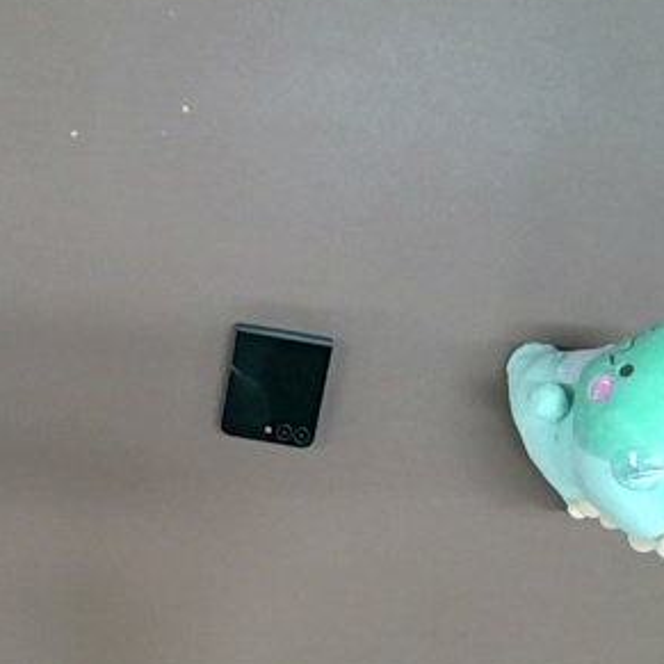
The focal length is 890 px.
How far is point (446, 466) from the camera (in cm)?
66.3
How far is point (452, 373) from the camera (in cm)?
64.6
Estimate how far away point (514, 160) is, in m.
0.606
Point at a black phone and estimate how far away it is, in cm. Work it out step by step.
Location: (277, 368)
Endpoints: (266, 441), (285, 331)
Apparent size = sqrt((285 - 266)^2 + (441 - 331)^2) = 112 px
Real size: about 8.3 cm
Depth = focal length * real size / apparent size = 890 * 8.3 / 112 = 66.0 cm
